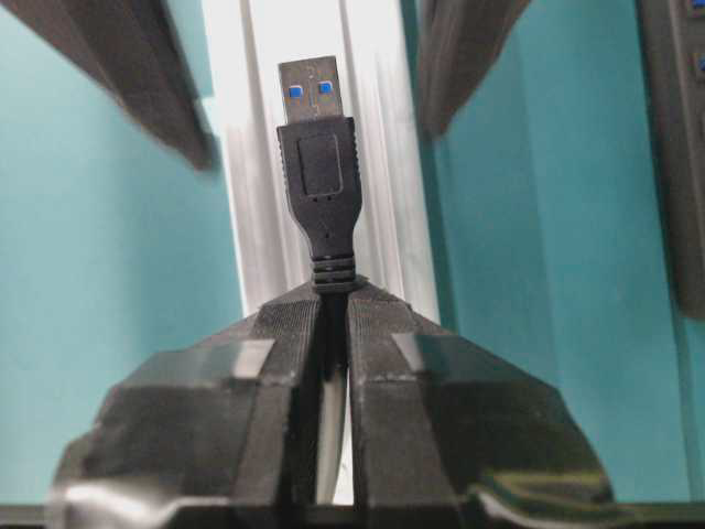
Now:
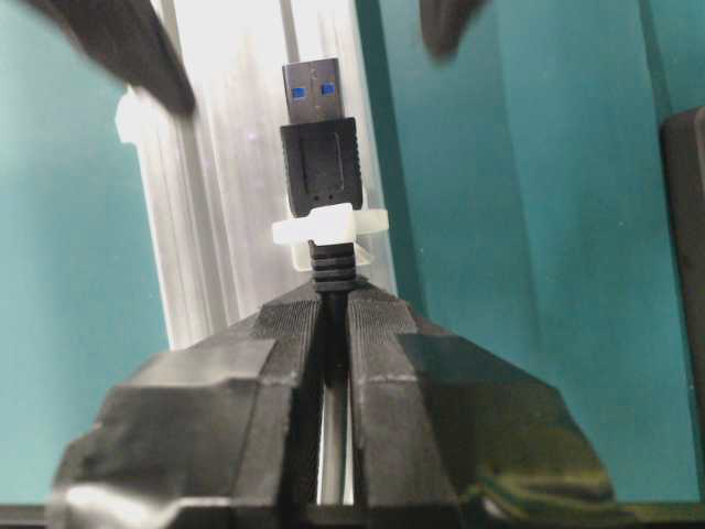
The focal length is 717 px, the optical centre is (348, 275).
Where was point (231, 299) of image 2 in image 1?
out of view
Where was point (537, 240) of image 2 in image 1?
out of view
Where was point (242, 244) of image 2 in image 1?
out of view
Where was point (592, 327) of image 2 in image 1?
[563, 40]
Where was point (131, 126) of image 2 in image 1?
out of view
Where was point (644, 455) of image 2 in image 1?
[608, 155]
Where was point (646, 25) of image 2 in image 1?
out of view
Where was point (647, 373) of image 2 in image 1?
[610, 82]
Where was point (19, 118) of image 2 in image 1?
out of view
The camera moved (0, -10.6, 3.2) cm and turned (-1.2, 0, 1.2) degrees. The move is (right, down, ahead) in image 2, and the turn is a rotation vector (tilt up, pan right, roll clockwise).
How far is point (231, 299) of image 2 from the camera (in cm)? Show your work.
Match in image 1: out of view, so can't triangulate
Estimated depth ≈ 19.2 cm
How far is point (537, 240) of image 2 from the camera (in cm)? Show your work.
Match in image 1: out of view, so can't triangulate
Estimated depth ≈ 21.6 cm
